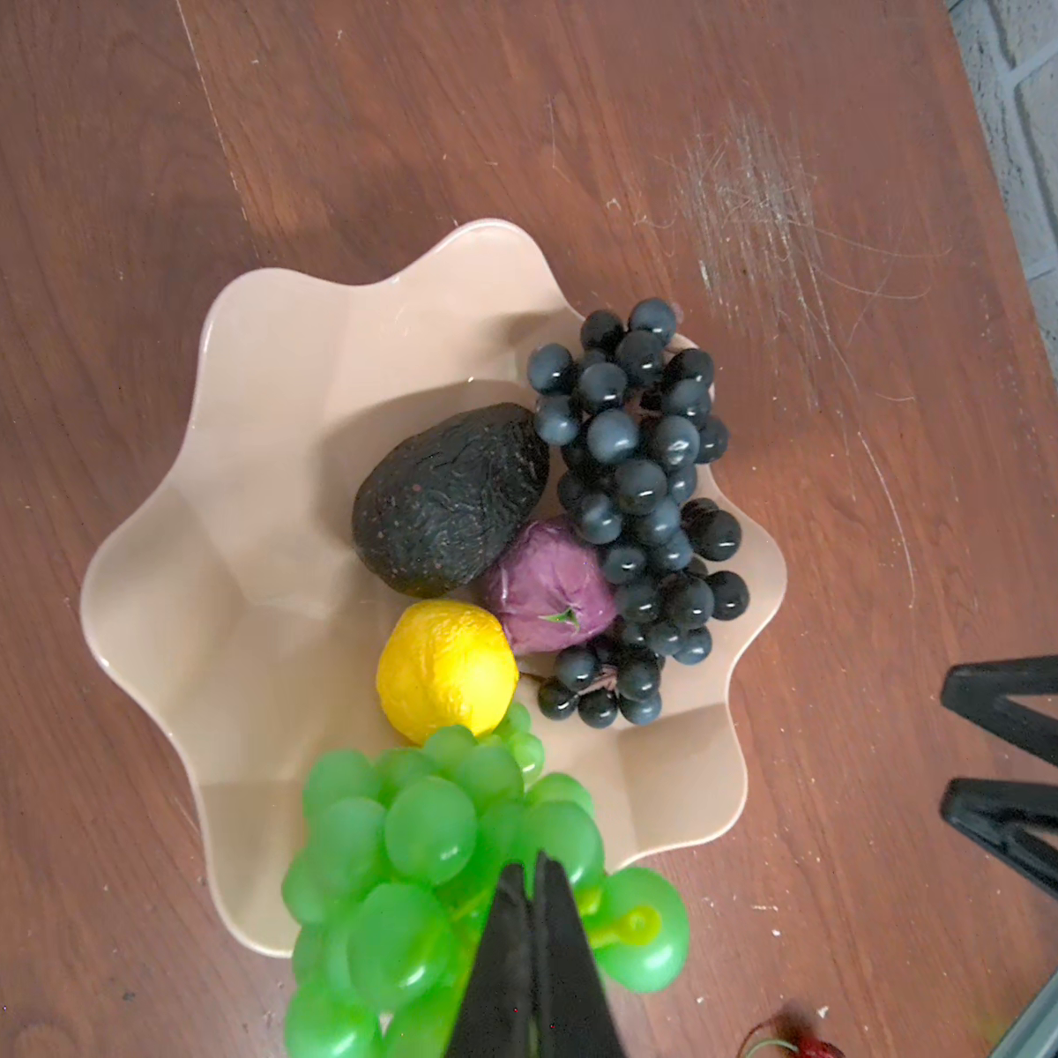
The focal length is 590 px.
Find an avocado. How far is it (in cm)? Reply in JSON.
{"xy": [446, 501], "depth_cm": 20.9}
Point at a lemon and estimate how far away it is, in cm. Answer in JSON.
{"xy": [446, 663], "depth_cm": 21.0}
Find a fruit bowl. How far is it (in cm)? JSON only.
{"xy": [234, 611], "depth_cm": 20.7}
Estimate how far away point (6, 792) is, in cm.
19.8
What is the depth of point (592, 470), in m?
0.223
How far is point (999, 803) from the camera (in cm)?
15.2
